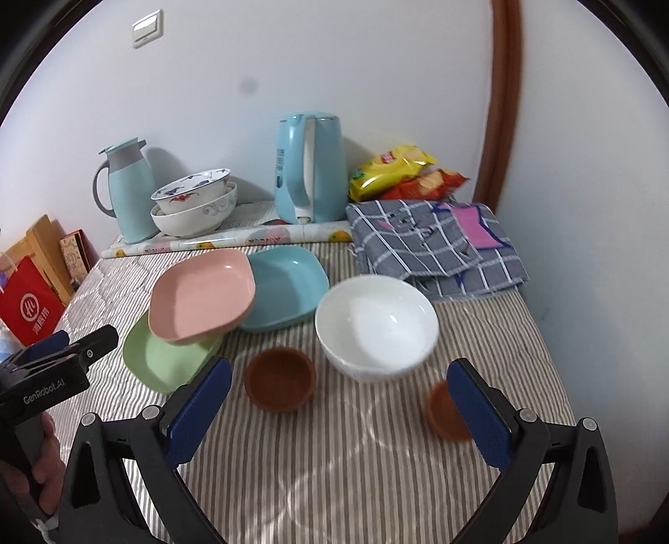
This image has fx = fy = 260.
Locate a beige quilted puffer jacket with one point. I can't spot any beige quilted puffer jacket.
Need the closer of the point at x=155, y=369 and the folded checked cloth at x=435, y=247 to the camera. Pretty sure it's the point at x=155, y=369.
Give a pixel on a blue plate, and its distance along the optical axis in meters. x=287, y=289, 0.357 m
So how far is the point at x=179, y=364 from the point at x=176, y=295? 0.095 m or so.
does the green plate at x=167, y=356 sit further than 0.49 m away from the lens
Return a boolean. False
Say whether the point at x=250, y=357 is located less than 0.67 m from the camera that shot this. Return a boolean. True
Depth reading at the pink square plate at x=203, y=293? Approximately 0.307 m.
